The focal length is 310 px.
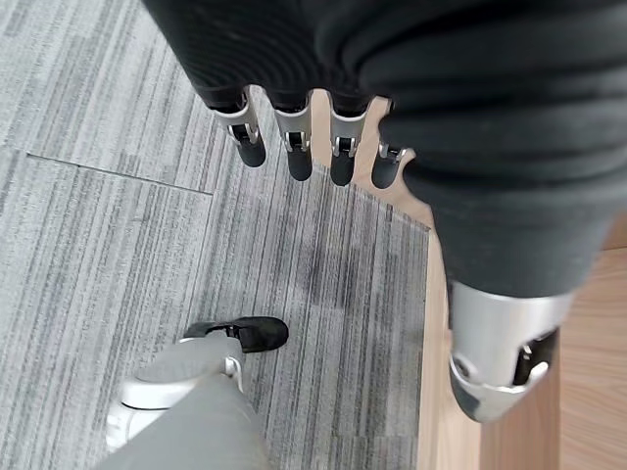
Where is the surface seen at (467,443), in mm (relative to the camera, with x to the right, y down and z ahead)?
(298, 387, 622)

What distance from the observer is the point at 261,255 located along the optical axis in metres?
0.612

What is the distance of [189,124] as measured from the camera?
0.605 m

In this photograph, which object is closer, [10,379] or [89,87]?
[10,379]

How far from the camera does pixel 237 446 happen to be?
19.3 centimetres

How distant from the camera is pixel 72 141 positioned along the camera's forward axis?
0.541 m

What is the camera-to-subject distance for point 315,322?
62.8cm

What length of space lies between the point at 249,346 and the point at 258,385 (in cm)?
8.5

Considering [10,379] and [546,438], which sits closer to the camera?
[10,379]

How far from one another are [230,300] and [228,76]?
538 millimetres

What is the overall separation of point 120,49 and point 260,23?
28.72 inches

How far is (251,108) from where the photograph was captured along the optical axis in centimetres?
13.9

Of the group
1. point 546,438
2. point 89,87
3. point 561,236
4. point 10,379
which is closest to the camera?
point 561,236

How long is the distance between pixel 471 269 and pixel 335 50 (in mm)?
54

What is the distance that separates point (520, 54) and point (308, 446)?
68.1 cm

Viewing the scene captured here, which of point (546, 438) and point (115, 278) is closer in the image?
point (115, 278)

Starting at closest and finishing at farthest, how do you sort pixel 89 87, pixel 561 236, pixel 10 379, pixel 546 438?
1. pixel 561 236
2. pixel 10 379
3. pixel 89 87
4. pixel 546 438

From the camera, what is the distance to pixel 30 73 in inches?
21.16

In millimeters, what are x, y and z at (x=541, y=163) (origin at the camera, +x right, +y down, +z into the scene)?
(36, -15, 50)

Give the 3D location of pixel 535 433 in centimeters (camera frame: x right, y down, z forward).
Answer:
(47.0, 39.7, 67.1)

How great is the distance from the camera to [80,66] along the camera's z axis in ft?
1.847

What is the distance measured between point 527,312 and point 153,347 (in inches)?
23.44

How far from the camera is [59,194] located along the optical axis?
0.524m
